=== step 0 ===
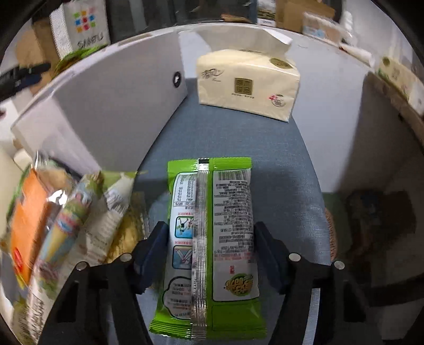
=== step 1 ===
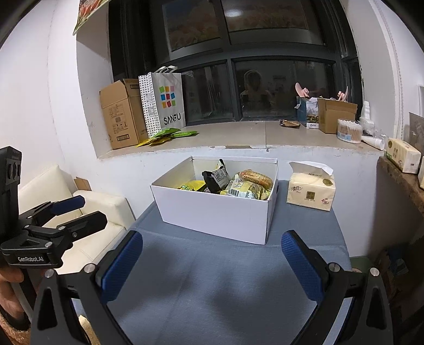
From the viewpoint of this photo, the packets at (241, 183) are 37.9 centimetres away.
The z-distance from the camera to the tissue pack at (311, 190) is 38.2 centimetres.
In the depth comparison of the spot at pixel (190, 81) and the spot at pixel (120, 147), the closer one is the spot at pixel (120, 147).
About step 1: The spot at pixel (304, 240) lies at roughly 31.1 centimetres from the camera.
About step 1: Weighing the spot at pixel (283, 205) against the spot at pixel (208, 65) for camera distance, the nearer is the spot at pixel (283, 205).
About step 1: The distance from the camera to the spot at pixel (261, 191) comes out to 38.1 centimetres.
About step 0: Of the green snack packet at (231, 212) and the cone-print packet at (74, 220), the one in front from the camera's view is the cone-print packet.
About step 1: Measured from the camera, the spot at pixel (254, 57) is 84.4 centimetres away.
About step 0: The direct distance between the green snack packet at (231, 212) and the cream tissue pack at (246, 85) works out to 15.4 centimetres.
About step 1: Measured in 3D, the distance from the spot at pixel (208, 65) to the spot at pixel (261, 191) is 96.5 centimetres.
